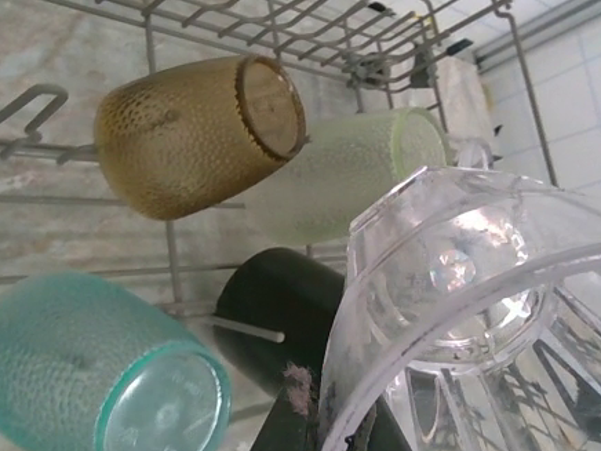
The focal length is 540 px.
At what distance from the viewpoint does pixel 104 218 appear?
32.9 centimetres

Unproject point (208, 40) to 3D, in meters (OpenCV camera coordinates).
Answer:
(-0.069, -0.140, 0.410)

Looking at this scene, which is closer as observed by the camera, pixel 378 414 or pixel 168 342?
pixel 378 414

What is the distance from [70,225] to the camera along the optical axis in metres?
0.315

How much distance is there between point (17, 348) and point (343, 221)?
0.176 meters

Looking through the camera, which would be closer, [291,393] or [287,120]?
[291,393]

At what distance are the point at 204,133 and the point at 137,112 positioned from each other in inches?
1.48

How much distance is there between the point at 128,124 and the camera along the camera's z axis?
245 millimetres

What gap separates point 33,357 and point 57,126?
0.170 meters

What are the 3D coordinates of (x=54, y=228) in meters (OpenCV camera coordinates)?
(-0.138, 0.001, 0.308)

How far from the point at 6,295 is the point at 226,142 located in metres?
0.114

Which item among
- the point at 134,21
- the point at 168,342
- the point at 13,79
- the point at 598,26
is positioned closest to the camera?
the point at 168,342

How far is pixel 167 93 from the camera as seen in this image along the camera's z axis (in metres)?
0.239

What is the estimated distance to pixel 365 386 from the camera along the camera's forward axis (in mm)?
76

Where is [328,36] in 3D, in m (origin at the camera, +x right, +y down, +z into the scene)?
(0.028, -0.186, 0.526)

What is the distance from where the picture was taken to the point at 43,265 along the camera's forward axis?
0.983 ft

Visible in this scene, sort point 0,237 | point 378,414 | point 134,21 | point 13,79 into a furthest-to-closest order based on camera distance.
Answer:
point 134,21 → point 13,79 → point 0,237 → point 378,414

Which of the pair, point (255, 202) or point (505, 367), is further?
point (255, 202)

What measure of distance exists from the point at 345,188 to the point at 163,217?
0.322 ft

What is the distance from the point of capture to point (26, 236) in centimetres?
29.7

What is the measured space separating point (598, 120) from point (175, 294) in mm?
640

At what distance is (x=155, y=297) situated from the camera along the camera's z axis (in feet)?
1.110

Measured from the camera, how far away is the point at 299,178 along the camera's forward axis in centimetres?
32.0
